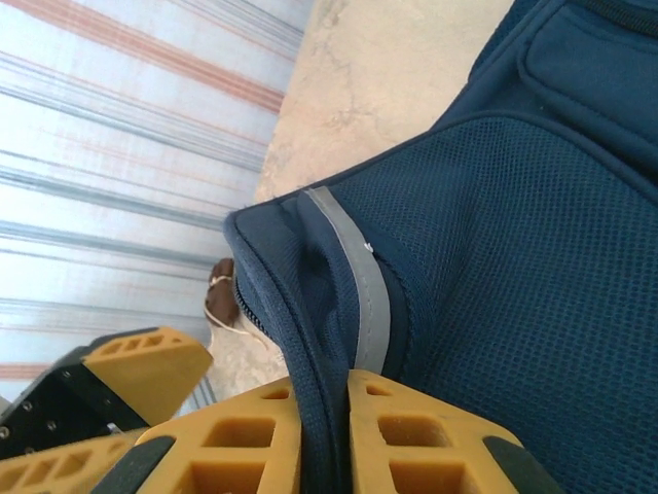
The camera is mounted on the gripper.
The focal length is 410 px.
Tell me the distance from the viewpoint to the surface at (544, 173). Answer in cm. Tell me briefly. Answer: Around 15.4 centimetres.
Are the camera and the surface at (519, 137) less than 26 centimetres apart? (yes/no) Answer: yes
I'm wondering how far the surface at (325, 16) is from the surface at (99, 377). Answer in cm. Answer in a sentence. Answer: I get 52.5 centimetres.
